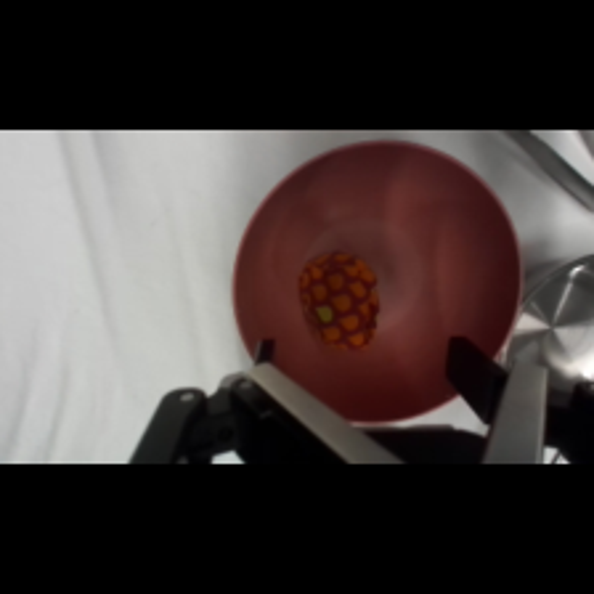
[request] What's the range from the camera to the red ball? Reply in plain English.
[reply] The red ball lies at roughly 8.5in from the camera.
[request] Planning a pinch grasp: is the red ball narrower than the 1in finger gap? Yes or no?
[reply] no
